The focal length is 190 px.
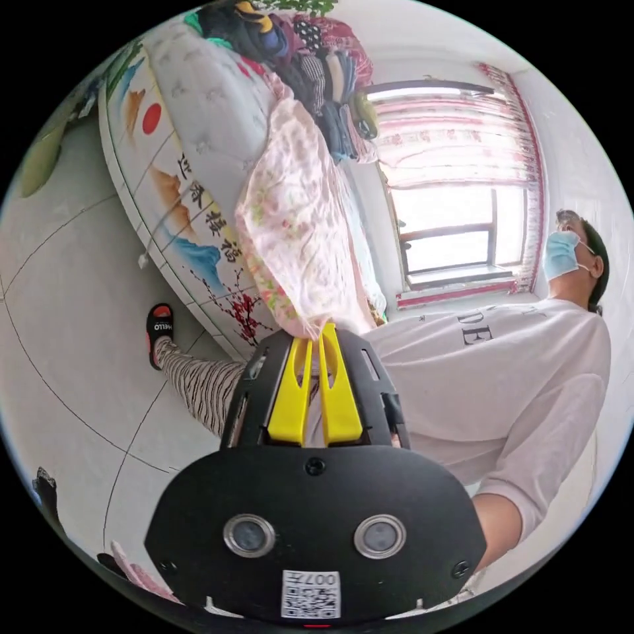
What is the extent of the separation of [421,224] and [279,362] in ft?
8.675

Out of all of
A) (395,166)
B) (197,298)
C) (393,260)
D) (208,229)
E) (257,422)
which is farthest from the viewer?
(393,260)

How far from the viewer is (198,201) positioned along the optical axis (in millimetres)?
247

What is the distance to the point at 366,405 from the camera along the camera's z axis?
0.227 feet

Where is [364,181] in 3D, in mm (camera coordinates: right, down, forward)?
(490, -1472, 1588)

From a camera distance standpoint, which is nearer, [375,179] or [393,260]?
[375,179]

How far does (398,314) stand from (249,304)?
252.2 cm

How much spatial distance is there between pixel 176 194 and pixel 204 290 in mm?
232

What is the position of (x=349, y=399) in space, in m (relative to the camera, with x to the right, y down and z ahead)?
(0.013, 0.032, 0.072)

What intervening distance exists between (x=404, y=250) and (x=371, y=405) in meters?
2.699

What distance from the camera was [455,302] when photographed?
221.8cm

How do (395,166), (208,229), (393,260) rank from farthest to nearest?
(393,260) > (395,166) > (208,229)

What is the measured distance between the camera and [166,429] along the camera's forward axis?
0.507 m

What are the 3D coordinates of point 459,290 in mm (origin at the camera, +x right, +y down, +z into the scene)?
(1944, -425, 2104)

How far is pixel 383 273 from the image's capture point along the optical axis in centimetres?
234.1

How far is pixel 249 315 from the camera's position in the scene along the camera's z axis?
0.424 metres

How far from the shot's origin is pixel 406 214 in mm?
1941

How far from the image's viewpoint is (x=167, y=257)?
0.358 m

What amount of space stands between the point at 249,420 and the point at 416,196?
2545 mm

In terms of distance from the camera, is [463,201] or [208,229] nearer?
[208,229]

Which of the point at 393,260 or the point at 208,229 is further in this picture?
the point at 393,260

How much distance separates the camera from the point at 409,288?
8.012 ft

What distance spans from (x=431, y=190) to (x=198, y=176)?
242.9cm
